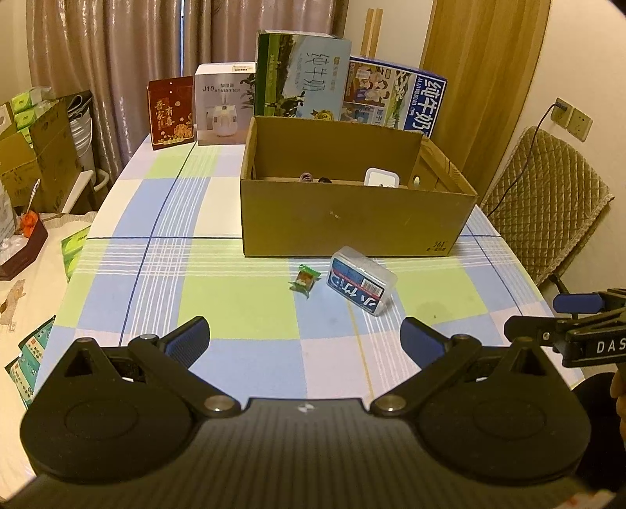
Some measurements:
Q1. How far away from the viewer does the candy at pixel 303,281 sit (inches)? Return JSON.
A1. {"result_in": 15.0}

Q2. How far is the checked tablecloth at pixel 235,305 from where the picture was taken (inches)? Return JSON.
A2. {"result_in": 14.1}

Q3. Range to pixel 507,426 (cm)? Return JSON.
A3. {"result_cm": 4.3}

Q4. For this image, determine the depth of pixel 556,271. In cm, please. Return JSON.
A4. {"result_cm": 69.2}

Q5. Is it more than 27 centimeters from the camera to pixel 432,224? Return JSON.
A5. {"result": true}

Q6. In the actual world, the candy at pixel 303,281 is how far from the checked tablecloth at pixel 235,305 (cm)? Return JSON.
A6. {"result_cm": 9.4}

